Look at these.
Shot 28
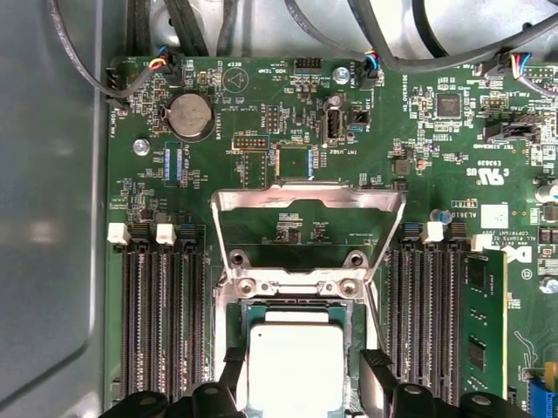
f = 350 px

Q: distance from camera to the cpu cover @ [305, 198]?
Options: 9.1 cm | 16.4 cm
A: 16.4 cm
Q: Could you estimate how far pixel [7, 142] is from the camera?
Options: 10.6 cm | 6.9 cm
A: 10.6 cm
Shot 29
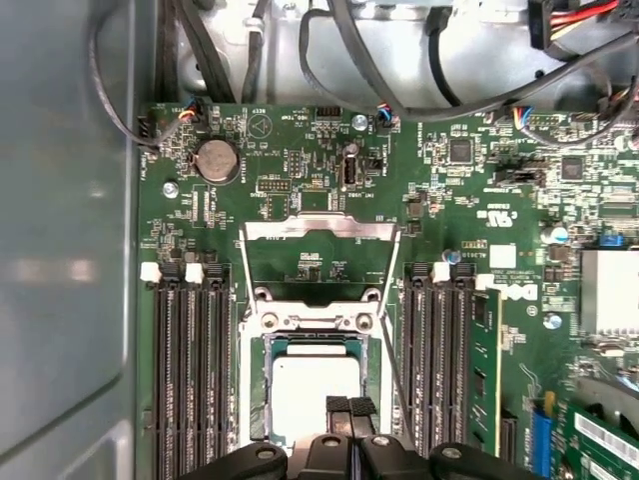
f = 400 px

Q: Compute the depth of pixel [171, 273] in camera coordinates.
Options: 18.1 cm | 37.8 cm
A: 18.1 cm
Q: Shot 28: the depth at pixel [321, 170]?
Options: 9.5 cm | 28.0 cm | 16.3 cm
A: 16.3 cm
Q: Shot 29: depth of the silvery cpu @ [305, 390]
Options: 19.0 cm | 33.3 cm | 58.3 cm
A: 19.0 cm
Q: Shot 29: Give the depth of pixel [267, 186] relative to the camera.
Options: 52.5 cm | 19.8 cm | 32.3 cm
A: 19.8 cm
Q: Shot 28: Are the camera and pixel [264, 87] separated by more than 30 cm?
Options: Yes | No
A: No
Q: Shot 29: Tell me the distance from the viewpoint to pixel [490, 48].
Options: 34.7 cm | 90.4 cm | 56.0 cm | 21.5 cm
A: 21.5 cm
